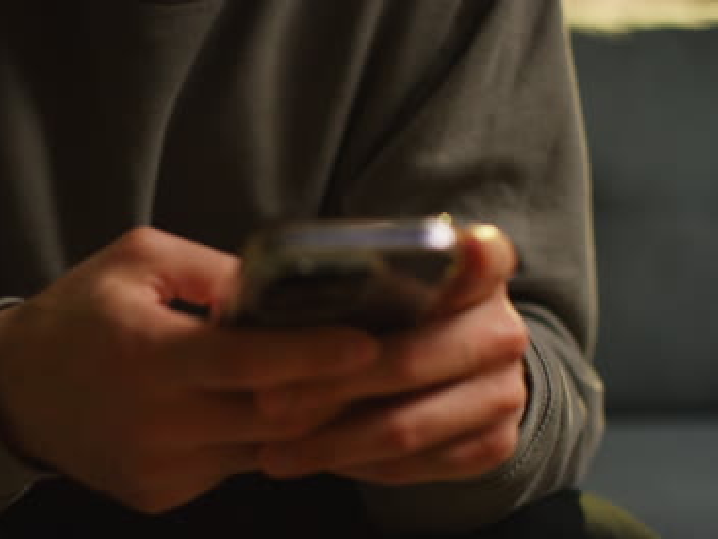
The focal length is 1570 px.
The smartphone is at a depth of 19.5 inches.
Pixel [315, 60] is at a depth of 31.0 inches.
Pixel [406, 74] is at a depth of 30.6 inches.
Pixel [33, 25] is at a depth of 29.8 inches.
